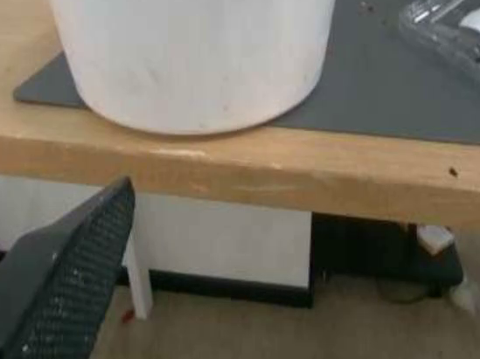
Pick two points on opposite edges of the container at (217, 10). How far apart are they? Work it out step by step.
Real size ≈ 16.7 cm
Endpoints: (54, 14), (332, 8)
Apparent size = √((332 − 54)² + (14 − 8)²) = 278 px
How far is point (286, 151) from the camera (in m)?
0.25
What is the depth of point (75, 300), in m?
0.09
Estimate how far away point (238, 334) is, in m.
1.10
